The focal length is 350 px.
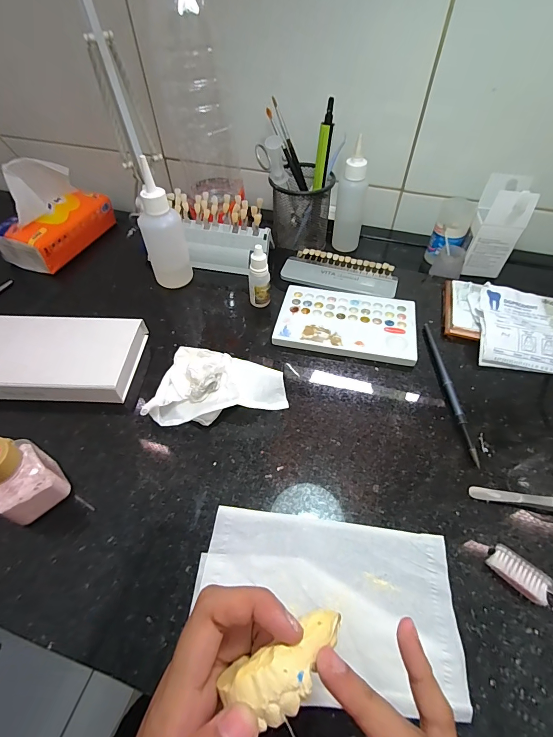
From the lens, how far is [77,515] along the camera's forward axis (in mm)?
279

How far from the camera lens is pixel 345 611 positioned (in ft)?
0.76

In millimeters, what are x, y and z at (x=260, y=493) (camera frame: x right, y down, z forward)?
(-13, 102, 286)

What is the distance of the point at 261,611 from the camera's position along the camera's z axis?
5.96 inches

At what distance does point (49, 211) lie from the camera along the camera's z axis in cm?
56.6

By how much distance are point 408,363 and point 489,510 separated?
15.0 centimetres

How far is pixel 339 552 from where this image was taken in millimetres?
256

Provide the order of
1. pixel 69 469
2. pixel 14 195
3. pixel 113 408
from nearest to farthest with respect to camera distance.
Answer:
pixel 69 469
pixel 113 408
pixel 14 195

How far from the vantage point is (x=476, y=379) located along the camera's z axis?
1.156 feet

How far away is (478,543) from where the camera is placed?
0.855 ft

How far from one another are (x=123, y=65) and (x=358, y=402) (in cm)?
55.9

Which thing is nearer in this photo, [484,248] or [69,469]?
[69,469]

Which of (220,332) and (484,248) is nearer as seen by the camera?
(220,332)

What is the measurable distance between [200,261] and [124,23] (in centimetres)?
33.8

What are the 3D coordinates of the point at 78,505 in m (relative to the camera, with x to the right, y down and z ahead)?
(-0.158, 0.109, 0.283)

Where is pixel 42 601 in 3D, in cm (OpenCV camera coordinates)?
(-16.0, 16.0, 24.4)

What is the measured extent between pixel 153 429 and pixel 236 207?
29.0 cm

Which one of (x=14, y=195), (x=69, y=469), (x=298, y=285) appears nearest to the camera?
(x=69, y=469)

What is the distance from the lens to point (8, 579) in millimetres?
253

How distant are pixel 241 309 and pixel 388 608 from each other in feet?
1.06

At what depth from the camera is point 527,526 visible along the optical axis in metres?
0.27

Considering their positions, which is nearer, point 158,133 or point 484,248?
point 484,248

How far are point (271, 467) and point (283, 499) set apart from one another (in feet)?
0.10
